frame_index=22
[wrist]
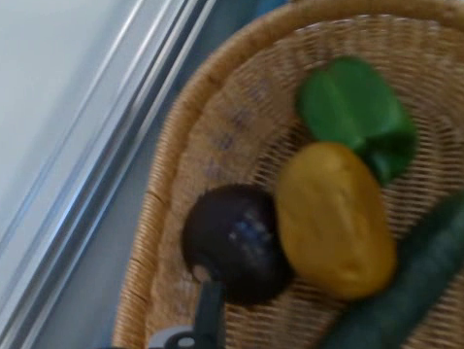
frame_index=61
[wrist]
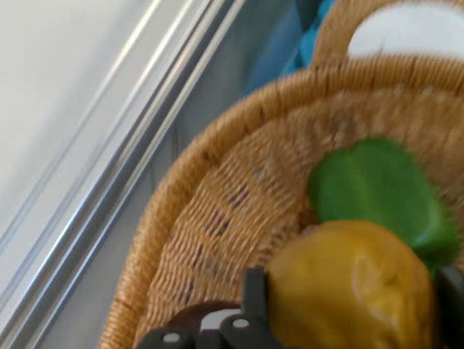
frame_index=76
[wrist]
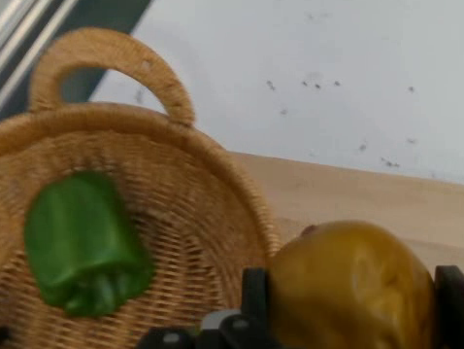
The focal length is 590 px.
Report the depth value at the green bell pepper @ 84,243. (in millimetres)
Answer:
348 millimetres.
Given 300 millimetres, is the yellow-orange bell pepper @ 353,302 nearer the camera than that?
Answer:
Yes.
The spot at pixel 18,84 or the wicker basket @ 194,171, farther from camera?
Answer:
The spot at pixel 18,84.
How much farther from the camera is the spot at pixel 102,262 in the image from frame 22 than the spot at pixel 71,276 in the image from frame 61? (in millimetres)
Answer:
98 millimetres.
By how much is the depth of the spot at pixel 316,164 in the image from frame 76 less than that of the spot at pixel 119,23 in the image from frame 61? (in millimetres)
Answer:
126 millimetres.
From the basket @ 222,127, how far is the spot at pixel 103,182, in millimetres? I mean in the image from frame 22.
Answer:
163 millimetres.
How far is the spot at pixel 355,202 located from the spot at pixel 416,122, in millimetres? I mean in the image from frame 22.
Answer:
137 millimetres.
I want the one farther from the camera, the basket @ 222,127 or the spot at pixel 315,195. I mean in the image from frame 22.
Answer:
The basket @ 222,127.
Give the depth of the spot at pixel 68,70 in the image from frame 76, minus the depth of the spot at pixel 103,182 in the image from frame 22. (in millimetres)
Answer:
-198 millimetres.
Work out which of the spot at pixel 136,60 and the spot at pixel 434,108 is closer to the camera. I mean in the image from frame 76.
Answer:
The spot at pixel 136,60.
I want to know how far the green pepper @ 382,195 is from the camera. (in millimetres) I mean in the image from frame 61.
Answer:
306 millimetres.
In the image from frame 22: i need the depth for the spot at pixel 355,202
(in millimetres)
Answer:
330 millimetres.
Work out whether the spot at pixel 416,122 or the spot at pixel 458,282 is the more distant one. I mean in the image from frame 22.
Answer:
The spot at pixel 416,122.
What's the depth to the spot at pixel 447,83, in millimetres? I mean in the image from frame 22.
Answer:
427 millimetres.
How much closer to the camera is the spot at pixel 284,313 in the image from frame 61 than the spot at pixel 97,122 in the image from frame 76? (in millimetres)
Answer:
223 millimetres.
